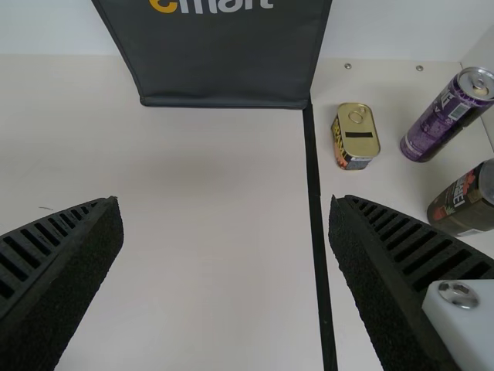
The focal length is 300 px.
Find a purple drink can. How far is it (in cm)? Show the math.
Pixel: (467, 97)
Edge pixels: (435, 99), (461, 128)
Apparent size = √((461 − 435)² + (128 − 99)²) = 39 px
Physical size ≈ 5.2 cm
Depth = focal length × physical size / apparent size = 300 × 5.2 / 39 = 40.0 cm
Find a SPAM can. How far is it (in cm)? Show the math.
Pixel: (357, 146)
Edge pixels: (351, 103), (359, 169)
Apparent size = √((359 − 351)² + (169 − 103)²) = 66 px
Physical size ≈ 10.8 cm
Depth = focal length × physical size / apparent size = 300 × 10.8 / 66 = 49.1 cm
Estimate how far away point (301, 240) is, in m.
0.441
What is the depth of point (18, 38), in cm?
55.6
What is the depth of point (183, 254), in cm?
43.1
